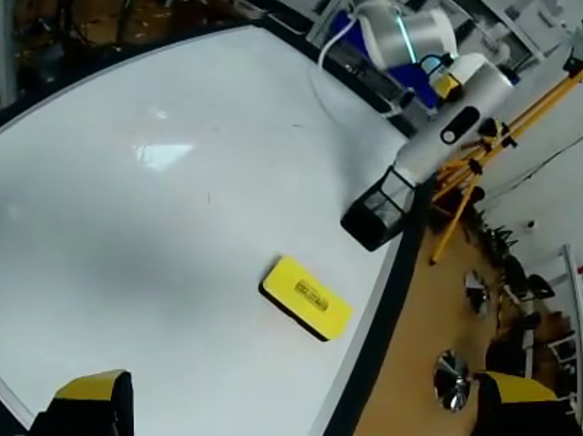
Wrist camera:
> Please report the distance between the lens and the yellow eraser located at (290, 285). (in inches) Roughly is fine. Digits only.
14
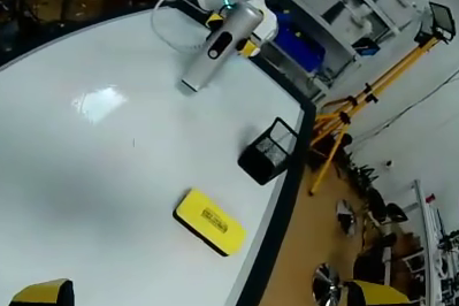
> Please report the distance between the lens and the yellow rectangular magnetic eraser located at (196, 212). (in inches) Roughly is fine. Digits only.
14
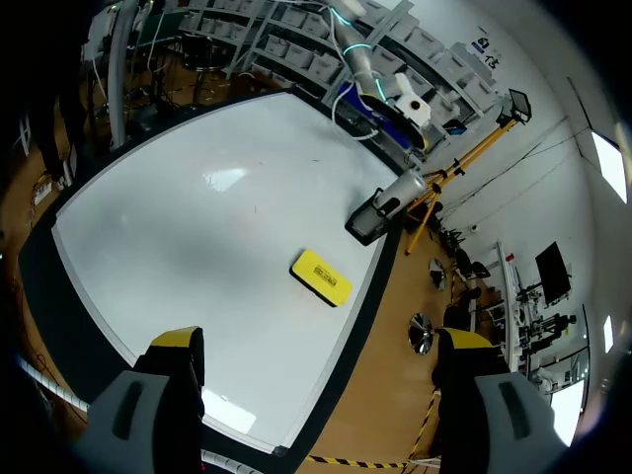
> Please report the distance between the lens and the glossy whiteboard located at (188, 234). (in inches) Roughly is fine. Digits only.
11
